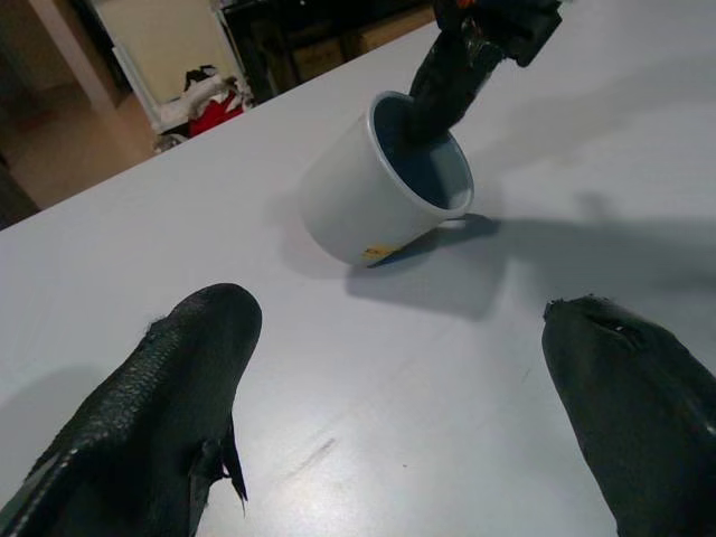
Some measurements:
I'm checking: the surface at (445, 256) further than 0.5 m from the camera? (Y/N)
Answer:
N
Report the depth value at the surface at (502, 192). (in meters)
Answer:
The range from the camera to the surface at (502, 192) is 0.332 m.
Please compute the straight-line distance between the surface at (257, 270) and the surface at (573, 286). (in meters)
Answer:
The straight-line distance between the surface at (257, 270) and the surface at (573, 286) is 0.209 m.
